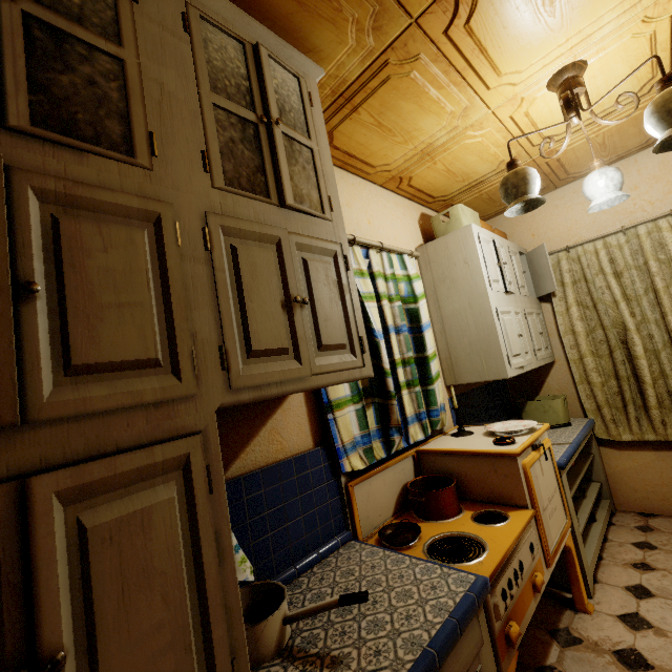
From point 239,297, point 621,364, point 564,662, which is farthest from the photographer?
point 621,364

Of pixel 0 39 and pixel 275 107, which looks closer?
pixel 0 39

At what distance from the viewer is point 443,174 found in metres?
2.55

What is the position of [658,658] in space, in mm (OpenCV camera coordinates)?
(1523, 1523, 1585)

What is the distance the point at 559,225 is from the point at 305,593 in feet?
11.6

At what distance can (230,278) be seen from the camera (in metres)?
0.91

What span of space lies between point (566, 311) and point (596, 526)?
1738 mm

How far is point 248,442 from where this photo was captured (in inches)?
54.3

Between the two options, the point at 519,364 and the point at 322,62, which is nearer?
the point at 322,62

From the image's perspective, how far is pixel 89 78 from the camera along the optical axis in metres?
0.77

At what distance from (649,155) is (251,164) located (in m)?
3.36

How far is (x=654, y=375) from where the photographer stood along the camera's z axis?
8.66ft

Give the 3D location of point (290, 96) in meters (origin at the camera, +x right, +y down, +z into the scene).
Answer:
(-0.17, -0.89, 1.25)

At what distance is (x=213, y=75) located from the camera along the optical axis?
3.38 ft

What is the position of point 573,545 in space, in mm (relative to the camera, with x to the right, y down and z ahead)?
(1409, 1241, 1990)

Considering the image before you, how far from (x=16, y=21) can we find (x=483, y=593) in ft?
6.28

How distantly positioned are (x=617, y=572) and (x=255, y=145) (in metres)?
3.20

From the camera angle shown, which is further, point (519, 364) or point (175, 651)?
point (519, 364)

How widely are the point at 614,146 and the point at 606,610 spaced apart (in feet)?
10.4

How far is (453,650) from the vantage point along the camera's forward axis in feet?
3.18

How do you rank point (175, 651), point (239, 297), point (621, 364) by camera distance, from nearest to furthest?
point (175, 651), point (239, 297), point (621, 364)

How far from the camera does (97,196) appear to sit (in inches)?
28.2

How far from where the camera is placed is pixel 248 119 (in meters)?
1.08
